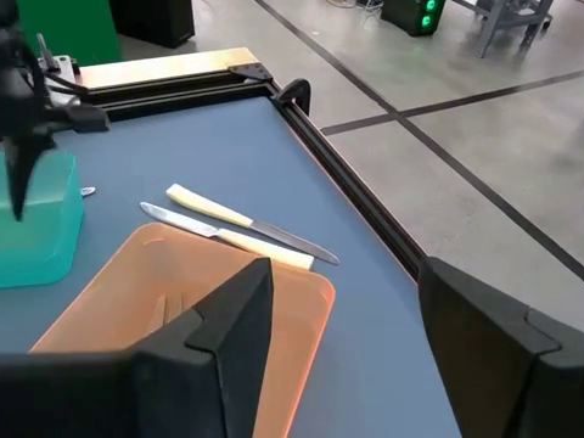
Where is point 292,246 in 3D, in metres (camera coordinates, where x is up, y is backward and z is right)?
(-0.030, -0.439, 0.001)

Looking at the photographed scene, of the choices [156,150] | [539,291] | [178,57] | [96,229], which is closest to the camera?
[96,229]

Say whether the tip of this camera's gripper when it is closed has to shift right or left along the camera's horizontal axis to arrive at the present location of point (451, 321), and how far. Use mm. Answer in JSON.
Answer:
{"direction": "right", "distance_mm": 21}

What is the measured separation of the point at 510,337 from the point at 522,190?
2.139 metres

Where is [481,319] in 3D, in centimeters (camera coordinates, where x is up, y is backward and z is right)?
(-1.9, -7.3, 3.6)

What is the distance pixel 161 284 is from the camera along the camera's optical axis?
38.6 cm

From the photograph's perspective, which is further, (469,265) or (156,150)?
(469,265)

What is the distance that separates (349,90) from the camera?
2.512m

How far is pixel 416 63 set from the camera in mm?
2860

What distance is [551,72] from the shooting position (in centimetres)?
291.1

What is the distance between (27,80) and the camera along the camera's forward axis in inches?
11.02

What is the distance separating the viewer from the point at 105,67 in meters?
0.684

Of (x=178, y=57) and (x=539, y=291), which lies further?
(x=539, y=291)

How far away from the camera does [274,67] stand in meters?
2.677

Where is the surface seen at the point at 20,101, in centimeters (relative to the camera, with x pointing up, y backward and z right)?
(8.2, -27.9, -19.0)

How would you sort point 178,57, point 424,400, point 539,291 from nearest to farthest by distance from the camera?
point 424,400
point 178,57
point 539,291

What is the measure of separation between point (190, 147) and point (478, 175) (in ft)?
5.847

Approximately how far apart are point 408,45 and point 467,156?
1462mm

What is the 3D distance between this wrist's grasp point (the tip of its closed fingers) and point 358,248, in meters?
0.339

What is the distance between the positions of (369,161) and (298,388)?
1.768 meters

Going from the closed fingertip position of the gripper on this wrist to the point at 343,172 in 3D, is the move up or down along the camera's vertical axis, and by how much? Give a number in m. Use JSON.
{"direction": "up", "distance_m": 0.080}

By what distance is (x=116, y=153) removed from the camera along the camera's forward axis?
1.754ft

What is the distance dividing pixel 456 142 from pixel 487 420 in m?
2.307

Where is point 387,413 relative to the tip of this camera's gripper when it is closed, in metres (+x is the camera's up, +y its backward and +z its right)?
(-0.141, -0.210, 0.064)

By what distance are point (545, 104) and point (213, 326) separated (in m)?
3.115

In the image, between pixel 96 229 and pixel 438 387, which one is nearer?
pixel 438 387

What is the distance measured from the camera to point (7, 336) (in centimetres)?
34.6
